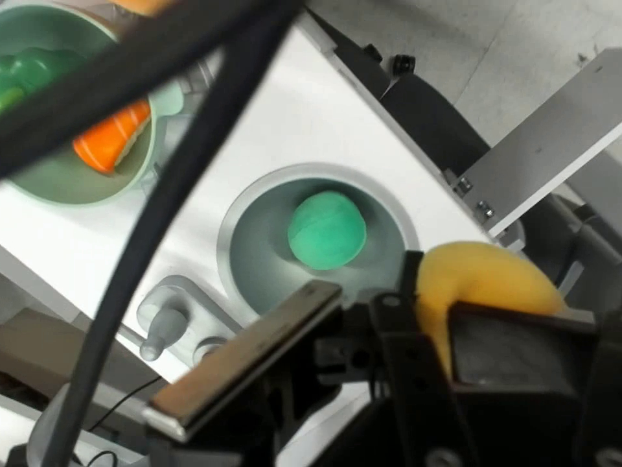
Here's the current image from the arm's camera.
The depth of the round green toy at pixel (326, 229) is 37.8 centimetres.
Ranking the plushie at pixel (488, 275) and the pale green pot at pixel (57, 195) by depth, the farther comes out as the pale green pot.
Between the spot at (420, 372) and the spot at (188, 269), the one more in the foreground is the spot at (420, 372).
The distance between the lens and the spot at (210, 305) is 40.7 centimetres.
